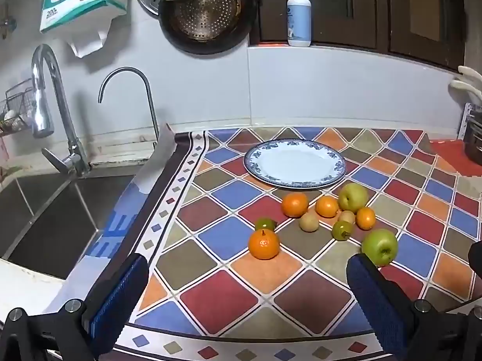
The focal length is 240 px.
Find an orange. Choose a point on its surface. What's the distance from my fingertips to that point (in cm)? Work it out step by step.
Where the fingertips would meet: at (246, 249), depth ≈ 13.1 cm
Orange: at (264, 245), depth ≈ 28.9 cm
Forward = object depth − fingertip depth = 28.9 − 13.1 = 15.8 cm
Right of the fingertips ≈ 2.1 cm
Down from the fingertips ≈ 3.7 cm
Distance = √(forward² + right² + down²) = √(15.8² + 2.1² + 3.7²) = 16.4 cm
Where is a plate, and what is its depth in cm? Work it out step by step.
Position in the image: (292, 163)
Edge pixels: (244, 161), (345, 166)
Size in pixels = √((345 − 244)² + (166 − 161)²) = 101 px
Actual size ≈ 21.6 cm
Distance = focal length × actual size ÷ size in pixels = 240 × 21.6 ÷ 101 = 51.3 cm
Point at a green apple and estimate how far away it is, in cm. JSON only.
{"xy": [379, 245], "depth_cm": 25.4}
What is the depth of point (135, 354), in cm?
18.7
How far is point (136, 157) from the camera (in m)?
0.613
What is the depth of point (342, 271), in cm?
27.4
